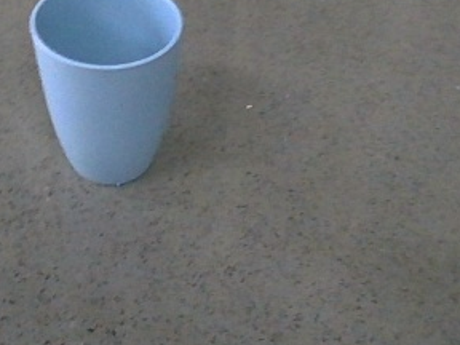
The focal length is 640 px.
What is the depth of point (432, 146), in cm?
43.2
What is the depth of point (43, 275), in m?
0.343
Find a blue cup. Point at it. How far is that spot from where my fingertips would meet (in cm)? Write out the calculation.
Where the fingertips would meet: pixel (243, 298), depth ≈ 10.2 cm
Blue cup: pixel (104, 34), depth ≈ 37.4 cm
Forward = object depth − fingertip depth = 37.4 − 10.2 = 27.2 cm
Right of the fingertips ≈ -5.8 cm
Down from the fingertips ≈ -9.7 cm
Distance = √(forward² + right² + down²) = √(27.2² + (-5.8)² + (-9.7)²) = 29.5 cm
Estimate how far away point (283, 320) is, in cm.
33.5
